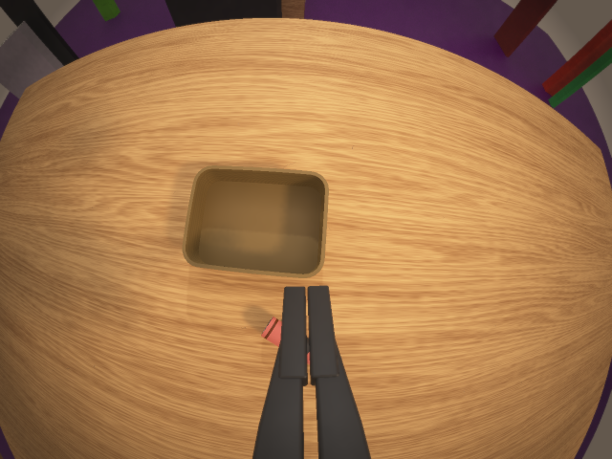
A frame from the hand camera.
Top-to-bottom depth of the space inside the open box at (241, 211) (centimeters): 2 centimetres
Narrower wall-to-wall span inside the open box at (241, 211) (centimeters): 6 centimetres
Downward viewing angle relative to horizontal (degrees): 80°
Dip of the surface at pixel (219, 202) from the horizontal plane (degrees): 0°
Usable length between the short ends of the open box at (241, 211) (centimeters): 8 centimetres
